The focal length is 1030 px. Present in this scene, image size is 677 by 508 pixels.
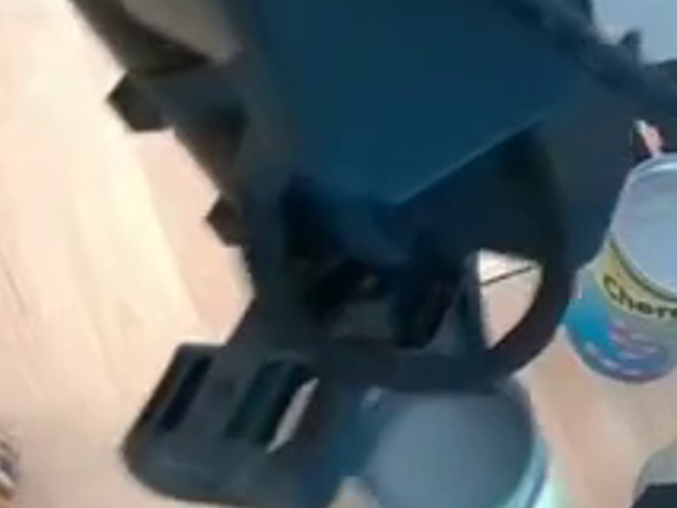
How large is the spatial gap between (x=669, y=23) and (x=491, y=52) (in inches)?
66.58

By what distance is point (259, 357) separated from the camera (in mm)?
254

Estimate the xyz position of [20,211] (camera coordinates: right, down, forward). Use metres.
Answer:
(-0.154, -0.019, 0.569)

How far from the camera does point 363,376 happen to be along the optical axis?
0.25 m

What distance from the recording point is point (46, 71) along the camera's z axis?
60.7 centimetres

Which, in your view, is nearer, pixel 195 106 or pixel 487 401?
pixel 195 106

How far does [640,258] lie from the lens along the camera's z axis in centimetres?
40.7

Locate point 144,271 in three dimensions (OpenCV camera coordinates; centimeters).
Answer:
(-9.3, 1.0, 55.5)

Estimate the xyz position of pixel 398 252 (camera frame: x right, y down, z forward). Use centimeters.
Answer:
(1.6, 0.0, 26.3)

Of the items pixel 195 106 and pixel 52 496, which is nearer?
pixel 195 106

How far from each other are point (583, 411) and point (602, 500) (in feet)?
0.14

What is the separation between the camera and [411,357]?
26.2 centimetres

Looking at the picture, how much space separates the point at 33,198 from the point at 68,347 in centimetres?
8.5

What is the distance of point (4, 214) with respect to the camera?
56.8 centimetres

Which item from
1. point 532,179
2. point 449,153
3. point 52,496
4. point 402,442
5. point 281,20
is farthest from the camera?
point 52,496

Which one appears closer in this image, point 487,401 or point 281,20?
point 281,20

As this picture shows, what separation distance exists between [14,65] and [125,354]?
0.18m

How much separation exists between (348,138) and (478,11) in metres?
0.03

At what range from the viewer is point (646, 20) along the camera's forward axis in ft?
5.68

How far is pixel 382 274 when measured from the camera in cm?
26.6

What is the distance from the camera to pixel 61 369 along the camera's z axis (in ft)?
1.74

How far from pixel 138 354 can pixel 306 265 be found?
0.923ft

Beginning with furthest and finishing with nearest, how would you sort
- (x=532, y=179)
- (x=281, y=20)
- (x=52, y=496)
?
1. (x=52, y=496)
2. (x=532, y=179)
3. (x=281, y=20)
